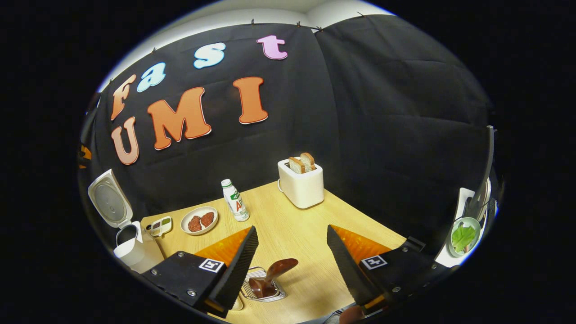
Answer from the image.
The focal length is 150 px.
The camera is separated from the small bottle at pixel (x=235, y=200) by 46 cm.
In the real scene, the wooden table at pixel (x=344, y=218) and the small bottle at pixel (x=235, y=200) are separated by 38 cm, point to point.
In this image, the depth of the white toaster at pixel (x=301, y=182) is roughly 47 cm.
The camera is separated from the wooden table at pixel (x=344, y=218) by 43 cm.
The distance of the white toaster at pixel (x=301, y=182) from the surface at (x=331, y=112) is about 62 cm.
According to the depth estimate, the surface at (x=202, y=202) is 71 cm from the camera.
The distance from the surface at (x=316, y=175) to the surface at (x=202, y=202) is 67 cm.
